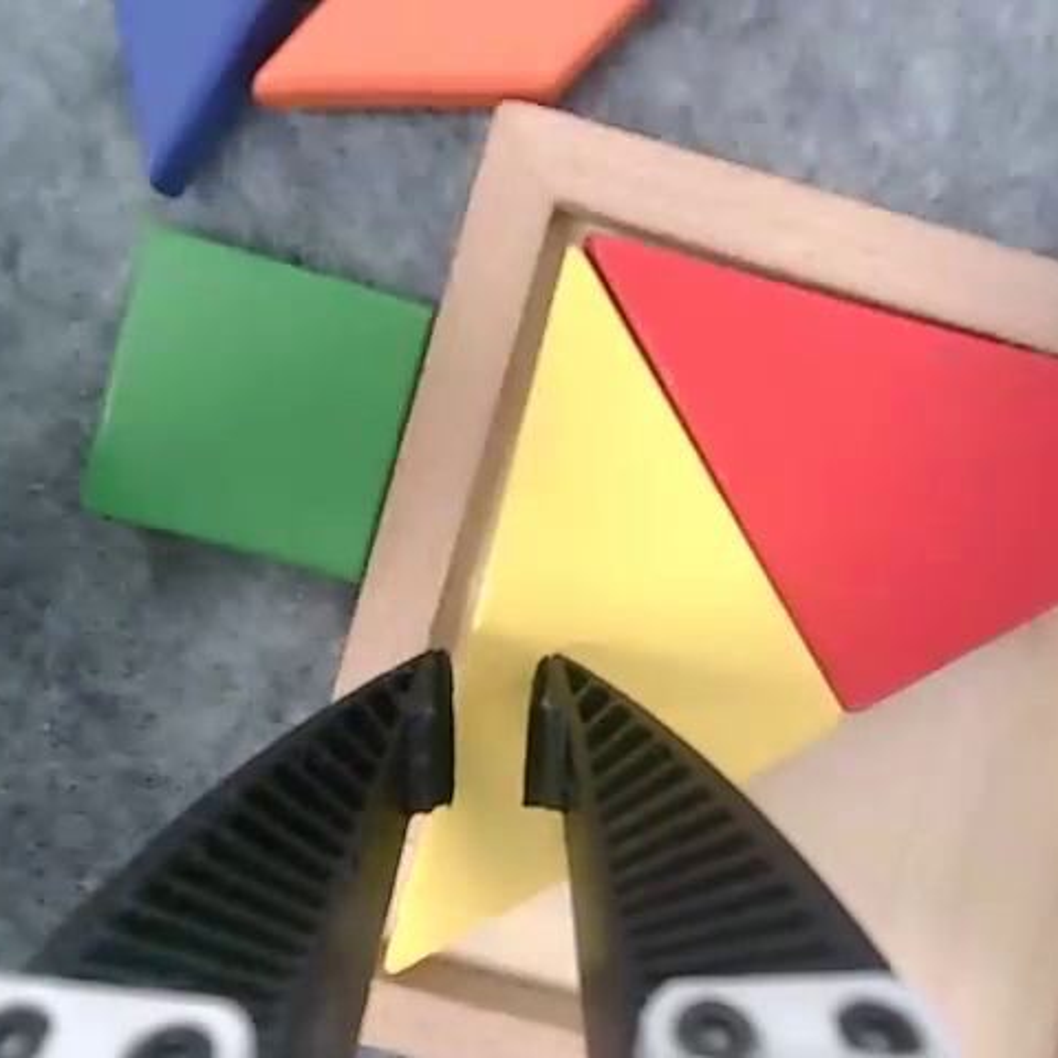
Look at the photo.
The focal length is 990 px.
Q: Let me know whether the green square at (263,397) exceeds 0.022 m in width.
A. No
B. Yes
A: B
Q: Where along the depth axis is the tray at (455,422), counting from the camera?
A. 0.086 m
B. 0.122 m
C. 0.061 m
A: B
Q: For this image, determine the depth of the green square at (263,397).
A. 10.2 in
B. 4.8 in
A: B
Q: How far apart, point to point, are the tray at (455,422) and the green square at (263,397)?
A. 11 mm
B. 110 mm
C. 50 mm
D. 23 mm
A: D
